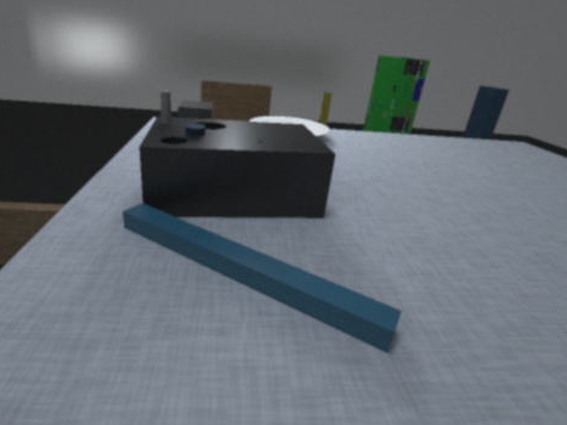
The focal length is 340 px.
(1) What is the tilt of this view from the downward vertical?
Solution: 63 degrees
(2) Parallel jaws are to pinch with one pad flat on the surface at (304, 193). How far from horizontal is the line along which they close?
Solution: 0 degrees
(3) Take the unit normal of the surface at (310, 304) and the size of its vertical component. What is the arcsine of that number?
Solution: 0 degrees
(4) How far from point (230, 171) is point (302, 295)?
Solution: 147 millimetres
